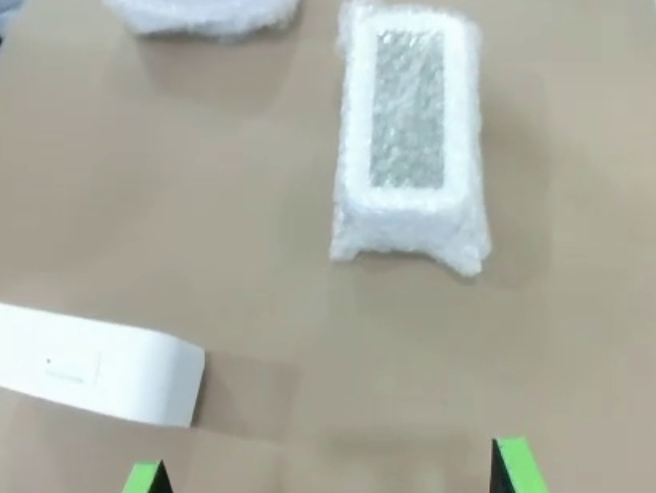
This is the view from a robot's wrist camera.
What's the as-the-crow-flies distance from the surface at column 436, row 308 to the bare clock at pixel column 90, row 365 in meters? 0.20 meters
So how far away from us is the table at pixel column 560, row 325 in this picture in meters? 0.33 meters
Straight-line distance, the table at pixel column 560, row 325 to the surface at column 260, row 64 in meters? 0.28 meters
Is the camera more than 0.21 meters away from the surface at column 260, row 64? (Y/N) Y
0.52 meters: is the surface at column 434, row 205 farther than that from the camera? (Y/N) N
Range to the bare clock at pixel column 90, row 365 in meters? 0.28 meters
